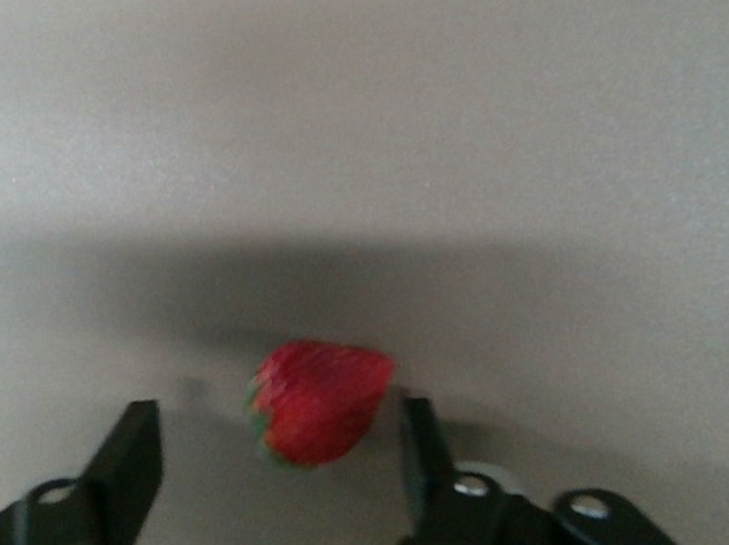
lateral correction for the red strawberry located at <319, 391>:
right
